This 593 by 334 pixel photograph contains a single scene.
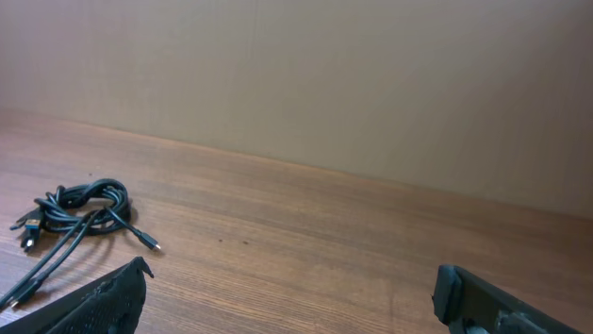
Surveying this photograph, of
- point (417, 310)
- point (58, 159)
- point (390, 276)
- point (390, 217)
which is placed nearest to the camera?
point (417, 310)

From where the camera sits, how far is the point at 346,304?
1.062ft

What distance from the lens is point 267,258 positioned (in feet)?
1.217

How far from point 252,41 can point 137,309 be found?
1.829ft

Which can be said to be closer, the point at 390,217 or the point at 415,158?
the point at 390,217

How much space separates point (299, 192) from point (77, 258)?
32.3 cm

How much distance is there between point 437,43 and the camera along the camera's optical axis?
512 millimetres

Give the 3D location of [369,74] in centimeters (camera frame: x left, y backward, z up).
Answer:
(-13.1, -55.2, 16.8)

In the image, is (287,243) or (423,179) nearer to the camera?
(287,243)

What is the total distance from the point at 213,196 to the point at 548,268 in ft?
1.611

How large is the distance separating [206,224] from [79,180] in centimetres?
23.9

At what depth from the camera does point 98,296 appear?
72mm

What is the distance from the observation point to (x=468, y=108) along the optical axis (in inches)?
21.28

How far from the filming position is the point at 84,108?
2.304 feet

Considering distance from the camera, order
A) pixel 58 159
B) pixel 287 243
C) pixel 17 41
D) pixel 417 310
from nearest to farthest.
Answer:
1. pixel 417 310
2. pixel 287 243
3. pixel 58 159
4. pixel 17 41

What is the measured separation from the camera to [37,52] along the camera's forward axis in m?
0.671

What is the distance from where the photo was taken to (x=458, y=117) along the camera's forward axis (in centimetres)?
54.9

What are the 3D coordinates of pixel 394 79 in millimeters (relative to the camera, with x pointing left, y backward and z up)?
(-176, -547, 156)

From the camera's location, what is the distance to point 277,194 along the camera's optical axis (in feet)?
1.691

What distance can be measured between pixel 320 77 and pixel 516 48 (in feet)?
1.060

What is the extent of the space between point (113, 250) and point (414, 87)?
524mm

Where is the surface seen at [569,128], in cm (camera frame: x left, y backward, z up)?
(-46.5, -51.7, 6.5)

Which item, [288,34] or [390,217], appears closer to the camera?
[390,217]
